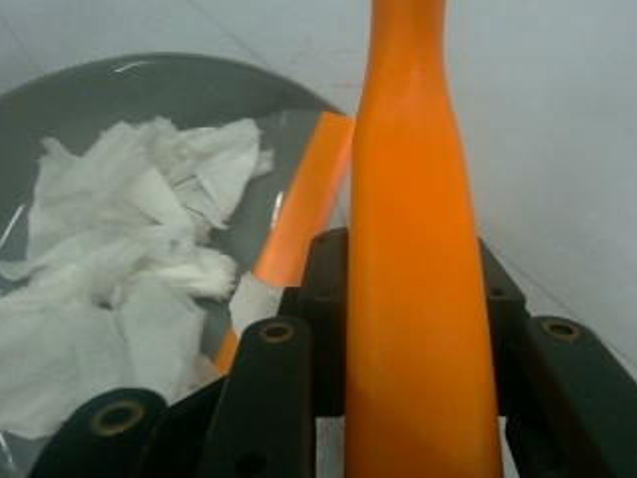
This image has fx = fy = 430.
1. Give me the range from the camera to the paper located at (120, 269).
It's about 16.2 centimetres away.
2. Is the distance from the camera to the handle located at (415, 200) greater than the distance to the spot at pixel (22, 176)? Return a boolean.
false
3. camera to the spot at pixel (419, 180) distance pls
Close to 8.6 centimetres.
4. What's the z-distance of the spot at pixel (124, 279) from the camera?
Around 16.1 centimetres.
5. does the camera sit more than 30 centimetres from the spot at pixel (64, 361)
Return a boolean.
false
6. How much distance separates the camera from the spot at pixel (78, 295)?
About 16.2 centimetres.
